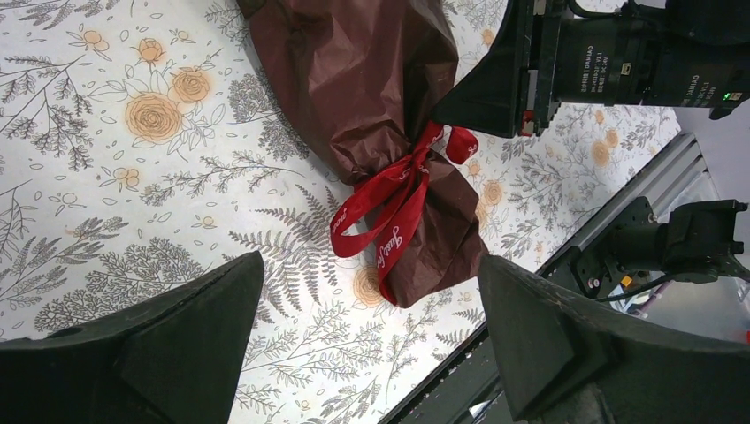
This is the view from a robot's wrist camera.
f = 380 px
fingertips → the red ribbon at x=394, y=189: 20.1 centimeters
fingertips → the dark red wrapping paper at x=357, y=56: 21.7 centimeters
